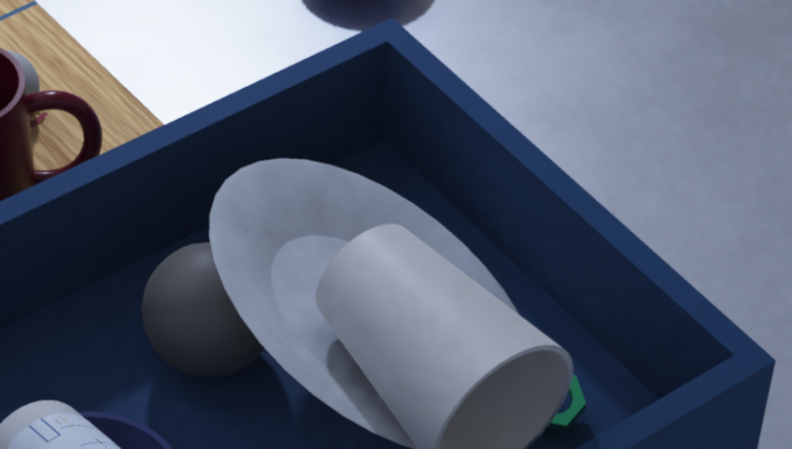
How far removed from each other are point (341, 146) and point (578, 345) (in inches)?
7.11

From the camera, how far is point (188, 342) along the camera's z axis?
1205 millimetres

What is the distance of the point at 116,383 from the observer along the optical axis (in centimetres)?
124.1

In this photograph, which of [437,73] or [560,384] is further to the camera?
[437,73]

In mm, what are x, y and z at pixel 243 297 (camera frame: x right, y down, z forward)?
(-71, 34, 1160)

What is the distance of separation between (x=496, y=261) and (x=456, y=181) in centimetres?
4.9

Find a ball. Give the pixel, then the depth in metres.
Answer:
(195, 316), 1.201 metres

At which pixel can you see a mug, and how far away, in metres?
(19,131), 1.261 metres

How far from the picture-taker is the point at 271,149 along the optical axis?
1314 millimetres

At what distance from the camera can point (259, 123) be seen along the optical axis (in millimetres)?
1295

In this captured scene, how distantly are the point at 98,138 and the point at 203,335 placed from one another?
0.482 ft

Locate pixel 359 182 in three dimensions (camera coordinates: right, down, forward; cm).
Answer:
(-1.9, -2.1, 128.4)

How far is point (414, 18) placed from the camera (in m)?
1.448

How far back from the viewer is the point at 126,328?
1.267m

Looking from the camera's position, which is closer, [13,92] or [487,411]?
[487,411]

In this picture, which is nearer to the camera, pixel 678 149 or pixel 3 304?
pixel 3 304

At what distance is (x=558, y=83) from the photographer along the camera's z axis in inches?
55.60

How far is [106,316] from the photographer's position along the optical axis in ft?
4.176

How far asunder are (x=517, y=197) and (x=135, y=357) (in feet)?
0.691
